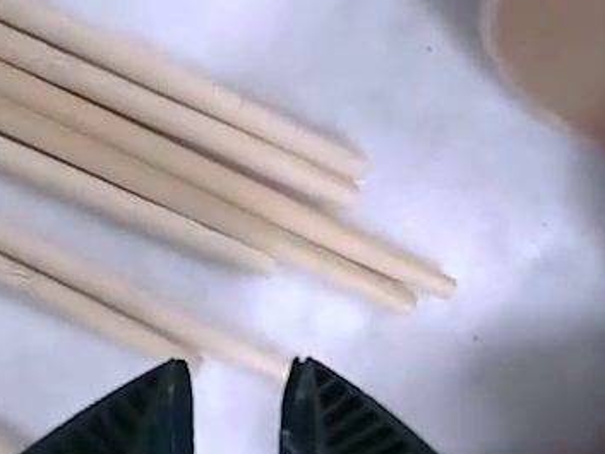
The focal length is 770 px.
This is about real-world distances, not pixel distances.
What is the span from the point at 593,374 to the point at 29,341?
11.2 cm

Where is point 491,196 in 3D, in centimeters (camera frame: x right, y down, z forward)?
(3.6, -0.6, 15.5)

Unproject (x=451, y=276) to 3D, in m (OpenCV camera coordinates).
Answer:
(0.029, 0.010, 0.155)

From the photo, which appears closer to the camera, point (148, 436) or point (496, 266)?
point (148, 436)

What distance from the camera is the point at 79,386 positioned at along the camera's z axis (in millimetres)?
143

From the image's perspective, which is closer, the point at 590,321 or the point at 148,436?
the point at 148,436

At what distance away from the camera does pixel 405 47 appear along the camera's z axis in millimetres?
149

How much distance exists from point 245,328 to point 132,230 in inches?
1.13

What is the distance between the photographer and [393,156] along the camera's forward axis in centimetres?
15.1

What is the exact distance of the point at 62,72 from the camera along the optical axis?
0.138m

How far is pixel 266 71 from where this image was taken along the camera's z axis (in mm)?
146

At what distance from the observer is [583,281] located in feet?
0.525

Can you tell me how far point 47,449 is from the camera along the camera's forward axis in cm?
10.5

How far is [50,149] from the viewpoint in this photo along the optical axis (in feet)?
0.456

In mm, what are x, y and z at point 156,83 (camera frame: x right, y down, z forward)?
(-27, -26, 141)

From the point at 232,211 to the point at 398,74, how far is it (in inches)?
1.59

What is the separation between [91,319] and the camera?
0.466ft

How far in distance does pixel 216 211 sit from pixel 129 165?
0.060 feet

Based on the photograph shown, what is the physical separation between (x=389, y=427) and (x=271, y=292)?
4.3 cm

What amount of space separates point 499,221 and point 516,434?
44 millimetres
